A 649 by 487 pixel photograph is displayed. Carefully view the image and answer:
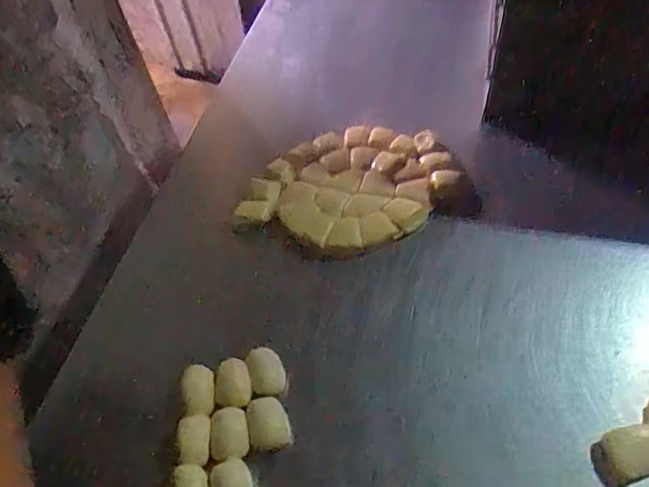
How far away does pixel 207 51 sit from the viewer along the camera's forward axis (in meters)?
2.288

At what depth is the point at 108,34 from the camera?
109.1 centimetres

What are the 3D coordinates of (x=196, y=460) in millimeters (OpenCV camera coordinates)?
(-110, 187, 453)

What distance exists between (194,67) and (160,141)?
1.247 metres

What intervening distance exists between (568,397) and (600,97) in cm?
30.4

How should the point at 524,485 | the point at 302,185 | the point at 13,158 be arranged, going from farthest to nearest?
the point at 13,158 → the point at 302,185 → the point at 524,485

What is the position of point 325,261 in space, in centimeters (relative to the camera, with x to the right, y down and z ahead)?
(0.2, 2.0, 58.8)

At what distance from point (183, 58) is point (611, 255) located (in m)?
2.242

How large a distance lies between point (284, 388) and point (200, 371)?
0.266ft

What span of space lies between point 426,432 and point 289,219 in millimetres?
274

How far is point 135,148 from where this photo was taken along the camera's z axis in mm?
1227

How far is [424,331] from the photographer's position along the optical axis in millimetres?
540

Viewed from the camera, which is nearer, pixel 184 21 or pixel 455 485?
pixel 455 485

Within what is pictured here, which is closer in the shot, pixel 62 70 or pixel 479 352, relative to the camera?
pixel 479 352

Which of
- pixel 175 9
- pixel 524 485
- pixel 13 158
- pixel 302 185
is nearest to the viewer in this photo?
pixel 524 485

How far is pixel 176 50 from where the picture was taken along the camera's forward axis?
2.398m

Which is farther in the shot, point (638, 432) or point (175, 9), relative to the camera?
point (175, 9)

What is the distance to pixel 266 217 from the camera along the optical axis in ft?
1.997

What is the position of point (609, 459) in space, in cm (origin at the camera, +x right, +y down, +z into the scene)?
(24.1, 18.3, 43.2)

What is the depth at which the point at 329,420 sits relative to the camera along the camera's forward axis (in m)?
0.494

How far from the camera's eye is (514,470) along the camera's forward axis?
444 mm

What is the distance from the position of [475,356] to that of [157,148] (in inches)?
39.14

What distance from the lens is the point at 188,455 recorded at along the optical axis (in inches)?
17.94
